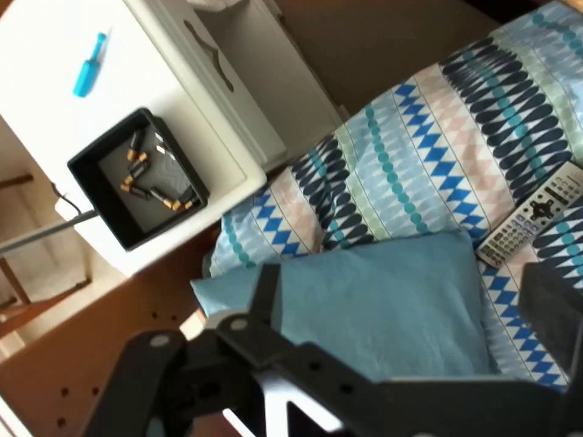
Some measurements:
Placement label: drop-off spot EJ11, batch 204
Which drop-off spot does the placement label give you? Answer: EJ11
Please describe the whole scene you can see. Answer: You are looking down at a bed with a patterned cover and a plain blue pillow, with a remote control lying on the cover. Beside it is a white nightstand with an open drawer, and on top are a black tray of batteries and a small bright blue object. Dark parts of a gripper show at the bottom of the view.
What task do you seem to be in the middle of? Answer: Possibly tidying items around the bed and nightstand
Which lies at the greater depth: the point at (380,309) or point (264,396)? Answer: The point at (380,309)
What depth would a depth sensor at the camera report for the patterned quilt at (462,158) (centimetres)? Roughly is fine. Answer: 65 cm
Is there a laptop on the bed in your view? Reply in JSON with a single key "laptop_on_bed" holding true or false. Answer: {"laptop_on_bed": false}
